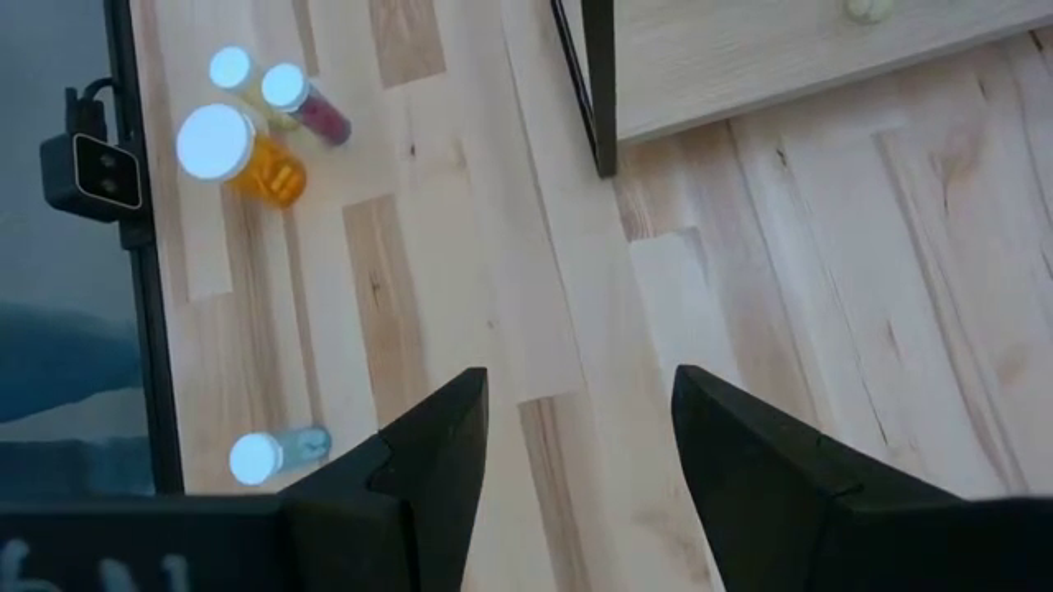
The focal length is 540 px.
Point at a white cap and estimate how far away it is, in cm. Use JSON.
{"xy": [218, 132], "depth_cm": 30.3}
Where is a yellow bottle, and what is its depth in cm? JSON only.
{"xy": [236, 76], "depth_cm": 31.1}
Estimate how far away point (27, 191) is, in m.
0.401
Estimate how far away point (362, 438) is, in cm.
33.5
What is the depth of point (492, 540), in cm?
31.6
